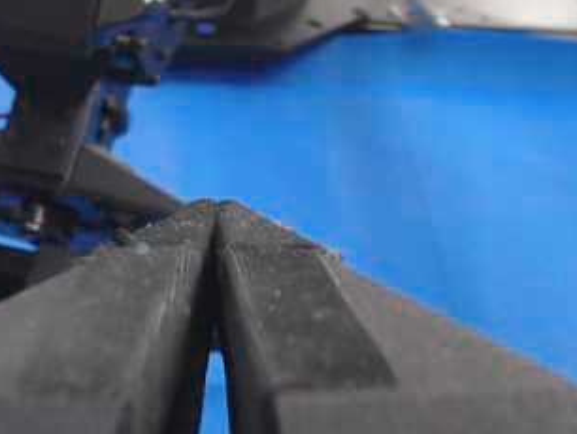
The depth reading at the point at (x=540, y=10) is 81cm.
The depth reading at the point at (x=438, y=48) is 74cm.
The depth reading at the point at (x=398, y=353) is 7cm.
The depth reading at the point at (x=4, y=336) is 7cm.
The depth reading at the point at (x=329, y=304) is 8cm.
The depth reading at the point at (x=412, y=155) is 65cm.
